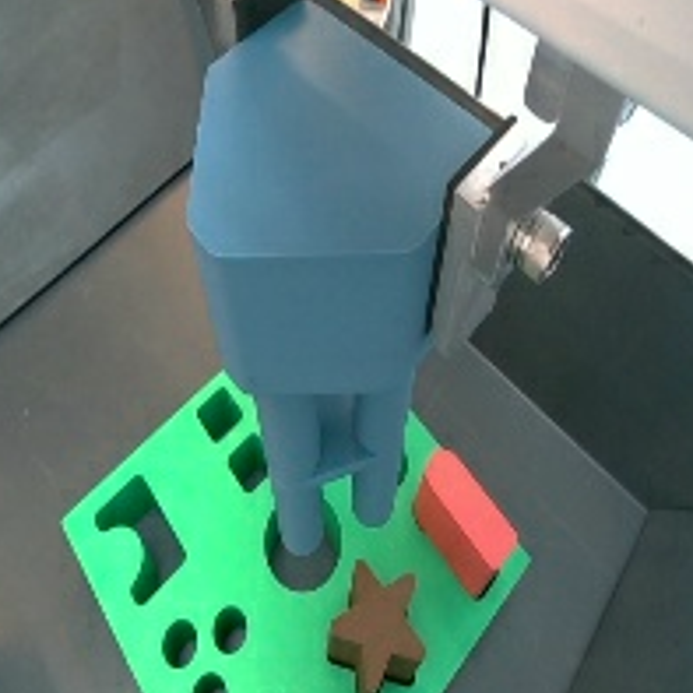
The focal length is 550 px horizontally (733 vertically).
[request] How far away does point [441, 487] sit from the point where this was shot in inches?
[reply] The distance between the camera and point [441, 487] comes out to 13.6 inches.
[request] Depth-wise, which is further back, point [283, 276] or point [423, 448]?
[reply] Between point [283, 276] and point [423, 448], the greater distance from the camera belongs to point [423, 448].
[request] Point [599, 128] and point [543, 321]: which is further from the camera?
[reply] Of the two, point [599, 128] and point [543, 321], the farther is point [543, 321].
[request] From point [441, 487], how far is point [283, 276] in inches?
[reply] In the real scene, point [441, 487] and point [283, 276] are separated by 9.9 inches, point to point.
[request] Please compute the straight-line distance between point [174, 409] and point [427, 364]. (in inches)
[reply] Between point [174, 409] and point [427, 364], the distance is 8.8 inches.
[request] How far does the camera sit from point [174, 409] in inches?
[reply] Looking through the camera, point [174, 409] is about 18.4 inches away.
